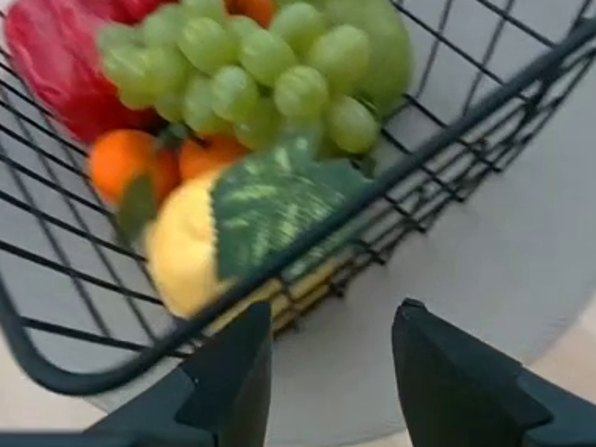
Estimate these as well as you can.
### Which way — left or right — should the gripper slide to line up with the basket located at 458,133?
right

### As the picture shows it, must the orange located at 126,158 be moved right or left so that it lines up with the unmoving gripper?
right

### If the gripper picked up the orange located at 126,158, would it bring it closer to the camera or farther from the camera to place it at the basket located at 458,133?
closer

